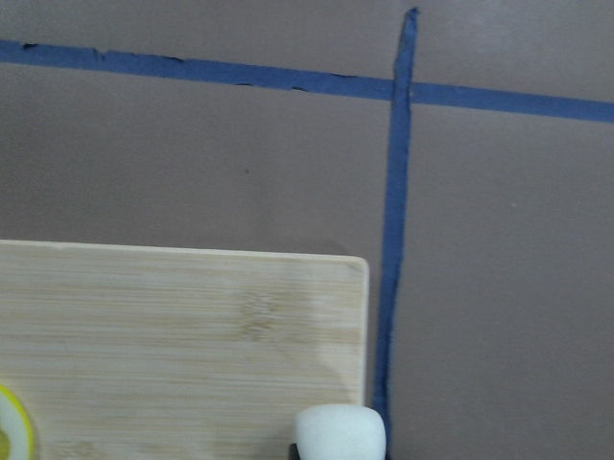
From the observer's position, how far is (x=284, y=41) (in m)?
0.20

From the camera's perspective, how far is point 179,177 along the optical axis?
0.19m

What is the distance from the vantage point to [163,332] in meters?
0.17

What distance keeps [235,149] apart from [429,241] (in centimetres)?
9.4

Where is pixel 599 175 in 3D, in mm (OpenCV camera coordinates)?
(136, -27, 207)

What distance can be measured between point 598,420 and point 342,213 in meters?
0.15

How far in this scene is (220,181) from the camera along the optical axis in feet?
0.63

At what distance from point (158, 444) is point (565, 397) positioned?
0.17 m

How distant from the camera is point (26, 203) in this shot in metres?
0.18

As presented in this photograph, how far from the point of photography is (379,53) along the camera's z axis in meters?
0.20

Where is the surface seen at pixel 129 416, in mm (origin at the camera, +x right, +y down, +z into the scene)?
(-66, 68, 165)

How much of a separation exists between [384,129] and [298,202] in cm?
5.1

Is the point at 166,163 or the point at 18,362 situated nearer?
the point at 18,362

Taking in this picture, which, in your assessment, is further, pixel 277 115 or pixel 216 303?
pixel 277 115

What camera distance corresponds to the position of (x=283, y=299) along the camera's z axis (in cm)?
17.5

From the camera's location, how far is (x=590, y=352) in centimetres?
19.9

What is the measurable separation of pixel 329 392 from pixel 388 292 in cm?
4.9

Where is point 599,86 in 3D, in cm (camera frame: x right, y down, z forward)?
(13.9, -7.0, 21.1)

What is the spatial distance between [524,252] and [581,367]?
0.06m

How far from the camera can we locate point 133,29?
7.64 inches

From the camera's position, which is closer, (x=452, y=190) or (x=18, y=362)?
(x=18, y=362)
